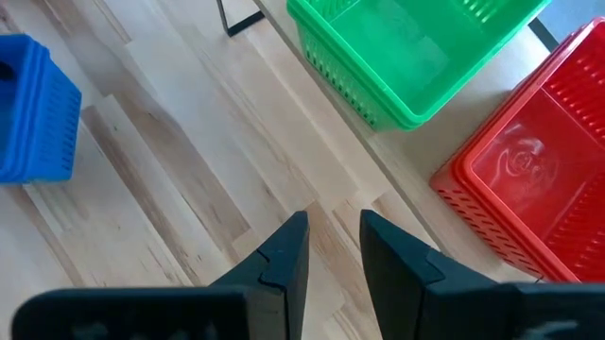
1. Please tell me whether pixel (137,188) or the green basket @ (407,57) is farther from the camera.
pixel (137,188)
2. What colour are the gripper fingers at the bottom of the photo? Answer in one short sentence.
The gripper fingers are black.
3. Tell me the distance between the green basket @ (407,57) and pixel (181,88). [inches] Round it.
11
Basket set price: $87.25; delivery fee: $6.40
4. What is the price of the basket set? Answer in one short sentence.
The basket set costs $87.25.
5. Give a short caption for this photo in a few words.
Colourful plastic baskets above a wood-look floor
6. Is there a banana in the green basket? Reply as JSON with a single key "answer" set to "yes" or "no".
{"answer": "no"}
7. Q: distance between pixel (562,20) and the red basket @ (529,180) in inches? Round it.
7
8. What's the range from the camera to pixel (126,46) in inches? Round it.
15
